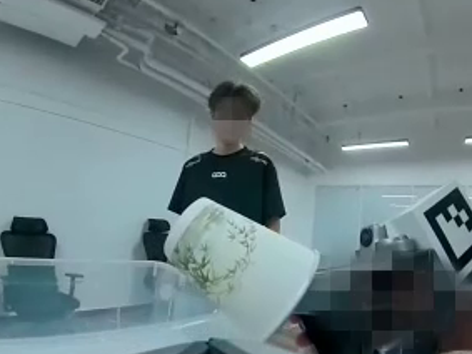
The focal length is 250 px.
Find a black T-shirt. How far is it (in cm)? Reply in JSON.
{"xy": [239, 181], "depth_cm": 107.1}
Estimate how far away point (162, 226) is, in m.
3.065
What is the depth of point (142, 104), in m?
2.952
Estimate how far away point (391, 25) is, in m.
2.206
